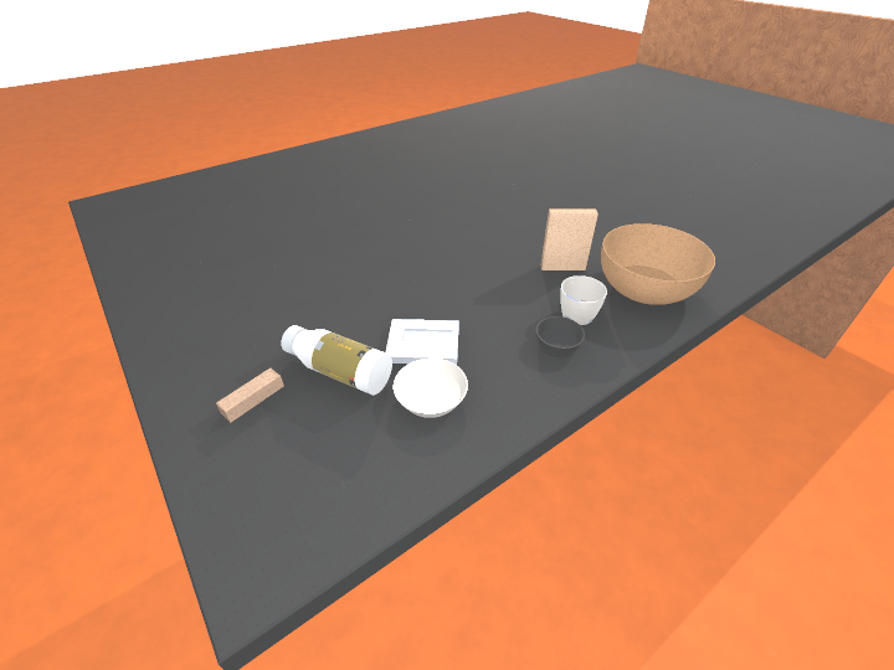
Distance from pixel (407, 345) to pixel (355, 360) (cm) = 7.6
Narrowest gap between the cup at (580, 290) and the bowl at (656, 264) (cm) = 2.3
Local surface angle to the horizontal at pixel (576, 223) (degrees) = 90
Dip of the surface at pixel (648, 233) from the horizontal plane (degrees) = 84
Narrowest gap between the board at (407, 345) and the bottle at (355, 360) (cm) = 1.3
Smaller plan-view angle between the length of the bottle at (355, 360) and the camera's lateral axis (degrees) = 28
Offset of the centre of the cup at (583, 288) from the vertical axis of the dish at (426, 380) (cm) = 21.3
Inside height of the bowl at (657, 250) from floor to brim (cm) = 5.0
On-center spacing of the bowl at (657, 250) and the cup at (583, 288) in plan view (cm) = 11.2
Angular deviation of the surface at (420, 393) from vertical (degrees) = 90
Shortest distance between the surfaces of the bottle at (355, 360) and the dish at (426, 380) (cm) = 1.1
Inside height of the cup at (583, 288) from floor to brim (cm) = 3.1
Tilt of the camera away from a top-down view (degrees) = 48
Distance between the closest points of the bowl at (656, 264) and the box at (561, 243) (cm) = 1.4
